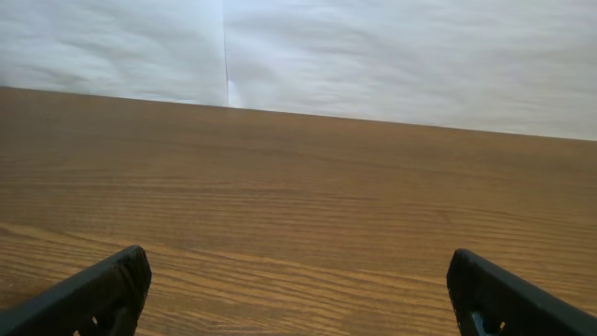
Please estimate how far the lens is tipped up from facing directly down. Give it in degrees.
57 degrees
